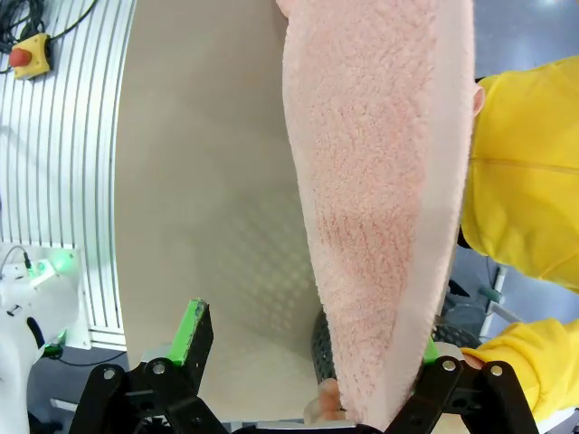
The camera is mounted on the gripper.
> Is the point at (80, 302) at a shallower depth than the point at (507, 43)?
yes
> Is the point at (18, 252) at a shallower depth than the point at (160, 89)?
no
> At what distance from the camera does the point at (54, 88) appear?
50.3cm or so.
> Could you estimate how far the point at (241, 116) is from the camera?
Somewhere near 45.5cm.
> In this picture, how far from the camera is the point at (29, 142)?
Approximately 51.4cm.
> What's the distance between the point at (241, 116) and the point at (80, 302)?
Around 52.6cm.
